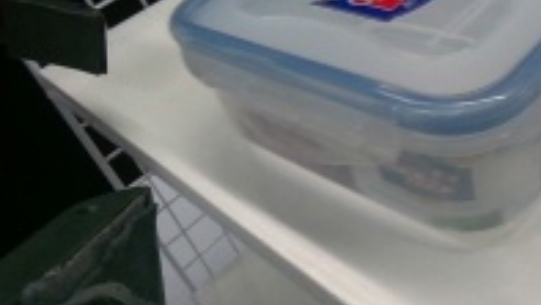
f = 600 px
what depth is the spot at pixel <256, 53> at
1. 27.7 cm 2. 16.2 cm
2.
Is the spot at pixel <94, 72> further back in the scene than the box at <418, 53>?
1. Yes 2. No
1.
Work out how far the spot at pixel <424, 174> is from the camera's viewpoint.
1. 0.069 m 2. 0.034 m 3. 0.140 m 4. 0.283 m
3.
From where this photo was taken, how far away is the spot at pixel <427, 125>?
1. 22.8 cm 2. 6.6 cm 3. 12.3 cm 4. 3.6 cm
3.
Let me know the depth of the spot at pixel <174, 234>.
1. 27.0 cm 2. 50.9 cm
2.
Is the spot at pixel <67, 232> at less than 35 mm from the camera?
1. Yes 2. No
2.
